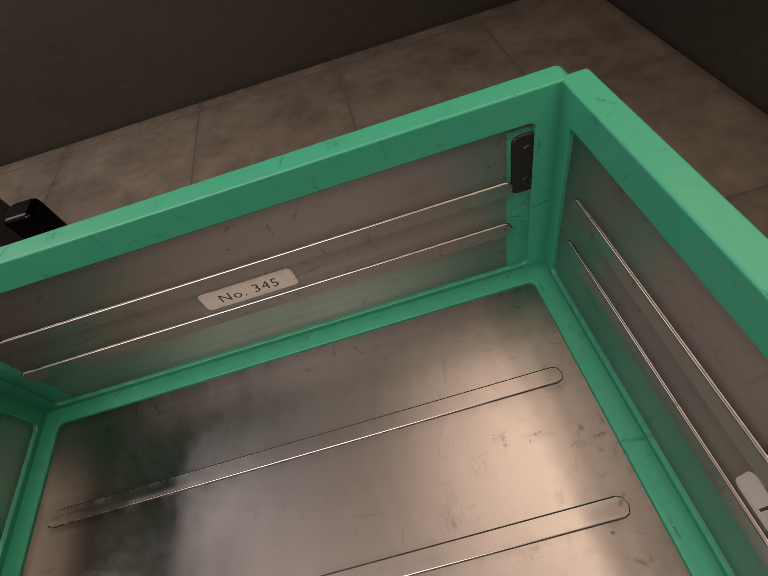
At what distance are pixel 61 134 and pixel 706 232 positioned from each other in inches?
123.23

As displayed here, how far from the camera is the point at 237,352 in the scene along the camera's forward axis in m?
0.362

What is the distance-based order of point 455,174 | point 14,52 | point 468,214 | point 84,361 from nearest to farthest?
point 455,174
point 468,214
point 84,361
point 14,52

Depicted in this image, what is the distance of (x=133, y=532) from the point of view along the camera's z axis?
0.301 meters

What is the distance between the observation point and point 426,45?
233.1cm

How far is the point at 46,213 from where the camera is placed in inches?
33.55

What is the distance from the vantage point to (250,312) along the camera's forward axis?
32.6cm

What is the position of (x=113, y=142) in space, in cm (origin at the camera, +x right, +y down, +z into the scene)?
(-149.6, -80.5, 242.7)

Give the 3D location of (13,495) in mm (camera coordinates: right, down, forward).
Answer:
(-278, 156, 329)

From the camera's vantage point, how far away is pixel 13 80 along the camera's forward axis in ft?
7.285

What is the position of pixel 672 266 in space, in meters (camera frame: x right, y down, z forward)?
(0.125, -0.009, 0.190)

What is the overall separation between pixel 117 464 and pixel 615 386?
0.363 m

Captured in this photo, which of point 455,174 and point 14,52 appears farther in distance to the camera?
point 14,52

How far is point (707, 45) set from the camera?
1.701 m

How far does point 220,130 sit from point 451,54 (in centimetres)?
124.2

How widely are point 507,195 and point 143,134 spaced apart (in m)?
2.660

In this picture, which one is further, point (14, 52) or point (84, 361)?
point (14, 52)

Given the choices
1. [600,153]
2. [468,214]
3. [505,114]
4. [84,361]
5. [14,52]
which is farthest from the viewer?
[14,52]

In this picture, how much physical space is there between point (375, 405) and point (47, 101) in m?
2.891

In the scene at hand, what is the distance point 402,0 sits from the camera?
90.43 inches

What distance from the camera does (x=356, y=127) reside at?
6.630 feet

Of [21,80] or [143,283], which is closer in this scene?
[143,283]

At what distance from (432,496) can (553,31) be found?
2.467m
